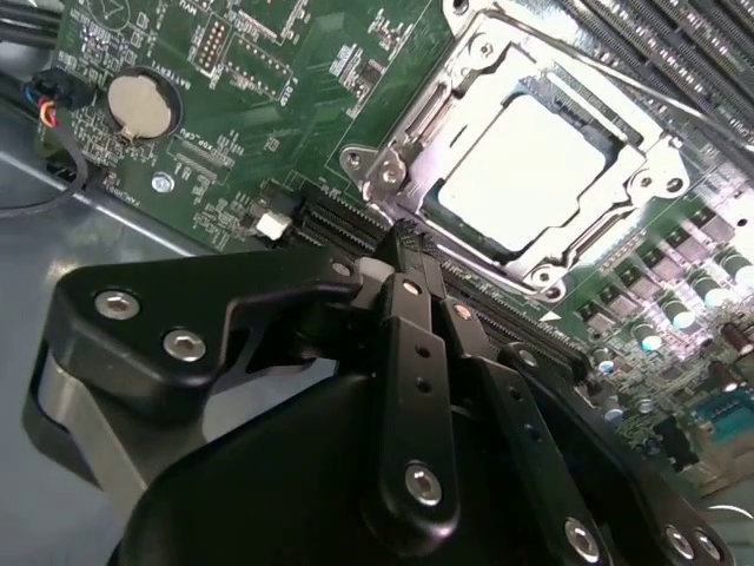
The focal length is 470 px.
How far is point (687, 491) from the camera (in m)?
0.212
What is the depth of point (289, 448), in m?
0.067
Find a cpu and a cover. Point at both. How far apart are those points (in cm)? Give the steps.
Cpu: pixel (518, 171), depth ≈ 15.0 cm
Cover: pixel (646, 178), depth ≈ 15.2 cm
Gap in the image plane ≈ 4.3 cm
Depth gap = 15.2 − 15.0 = 0.2 cm
Straight-line distance = √(gap in the image plane² + depth gap²) = √(4.3² + 0.2²) = 4.3 cm
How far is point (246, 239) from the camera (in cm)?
17.7
